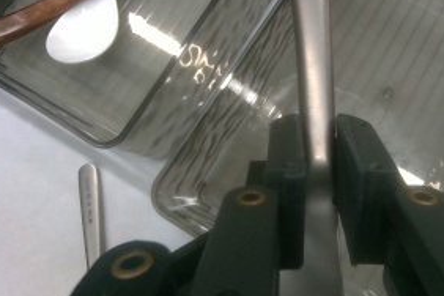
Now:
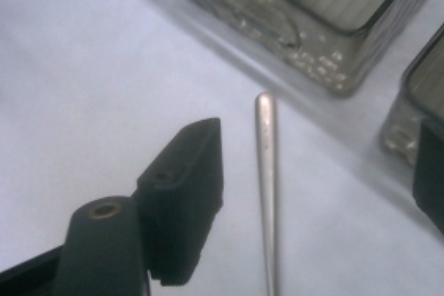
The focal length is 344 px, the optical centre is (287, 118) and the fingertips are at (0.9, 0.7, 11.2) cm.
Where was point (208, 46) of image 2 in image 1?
[26, 118]
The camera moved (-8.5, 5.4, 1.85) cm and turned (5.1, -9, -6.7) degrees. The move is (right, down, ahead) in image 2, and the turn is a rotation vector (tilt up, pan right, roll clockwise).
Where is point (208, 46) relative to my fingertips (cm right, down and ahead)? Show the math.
Same point in image 1: (26, 118)
Lens distortion: small
With the camera's turn undone = (26, 118) rotated by (-5.1, 9, 6.7) degrees = (102, 123)
Shift in x = 102 - 208 = -106 px
Pixels from centre = 102 - 287 = -185 px
Depth = (focal length * move right - pixels from centre * move ahead) / shift = (344 * (-8.5) - (-185) * 1.85) / (-106) = (-2924 - (-342.25)) / (-106) = -2581.75 / (-106) = 24.4 cm
Right of the camera = (x - centre x) * depth / focal length = (208 - 287) * 24.4 / 344 = -5.6 cm
Down from the camera = (y - centre y) * depth / focal length = (46 - 118) * 24.4 / 344 = -5.1 cm
Offset = (right, down, depth) - fingertips = (-5.6, -5.1, 24.4) - (0.9, 0.7, 11.2) = (-6.5, -5.8, 13.2) cm
Is that point where the fingertips would close? no
